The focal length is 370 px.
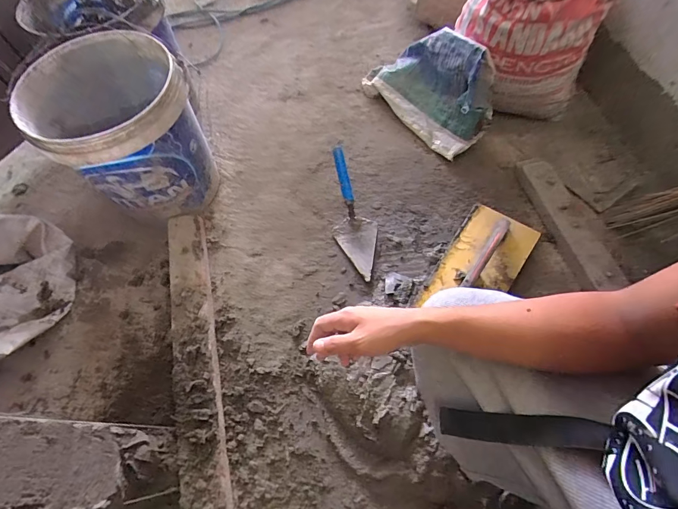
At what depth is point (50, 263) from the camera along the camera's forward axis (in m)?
0.830

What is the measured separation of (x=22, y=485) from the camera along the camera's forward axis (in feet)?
1.188

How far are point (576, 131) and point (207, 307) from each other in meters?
1.067

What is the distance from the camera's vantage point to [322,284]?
830 mm

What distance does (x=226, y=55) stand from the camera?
1220mm

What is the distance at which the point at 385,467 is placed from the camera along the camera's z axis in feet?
2.125

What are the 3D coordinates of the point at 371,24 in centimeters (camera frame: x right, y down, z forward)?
(11.1, -79.0, 127.2)

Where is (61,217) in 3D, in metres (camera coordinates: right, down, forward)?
(-0.728, -0.096, 0.973)

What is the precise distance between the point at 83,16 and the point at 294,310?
0.932 meters

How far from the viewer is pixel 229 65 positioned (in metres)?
1.200

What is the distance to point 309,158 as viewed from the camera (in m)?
1.004

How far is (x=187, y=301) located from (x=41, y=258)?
354mm

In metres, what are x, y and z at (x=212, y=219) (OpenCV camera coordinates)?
(-0.319, -0.087, 0.932)

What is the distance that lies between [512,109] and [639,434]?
35.94 inches

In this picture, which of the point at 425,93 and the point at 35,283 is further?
the point at 425,93

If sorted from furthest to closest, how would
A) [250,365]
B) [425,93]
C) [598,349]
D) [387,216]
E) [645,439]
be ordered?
[425,93] → [387,216] → [250,365] → [598,349] → [645,439]

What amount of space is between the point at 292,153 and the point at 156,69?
0.364 metres

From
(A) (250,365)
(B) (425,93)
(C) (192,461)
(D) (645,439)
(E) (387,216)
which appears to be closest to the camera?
(D) (645,439)

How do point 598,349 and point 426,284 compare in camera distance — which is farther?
point 426,284

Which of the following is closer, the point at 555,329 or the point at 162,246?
the point at 555,329

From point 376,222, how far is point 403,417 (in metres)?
0.441

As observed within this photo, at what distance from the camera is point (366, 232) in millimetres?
885

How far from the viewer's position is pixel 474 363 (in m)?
0.442
